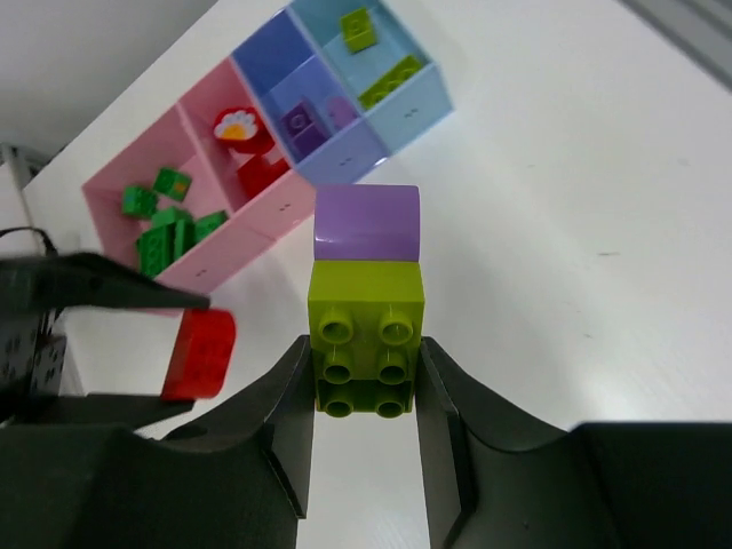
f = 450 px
Depth reading at the spot at (89, 86) (metres)? Roughly is fine. Format: JSON -> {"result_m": 0.68}
The spot at (660, 380) — depth (metres)? Roughly is fine. Format: JSON -> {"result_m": 0.33}
What distance separates the spot at (415, 272) from the spot at (660, 380) (metres)? Roughly is fine. Format: JSON -> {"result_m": 0.30}
Camera distance of the spot at (329, 530) (metres)? Roughly is fine. Format: JSON -> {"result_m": 0.40}
Is the spot at (30, 224) nearer to the camera than the spot at (440, 253), or the other way round? Format: JSON -> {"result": "spot at (440, 253)"}
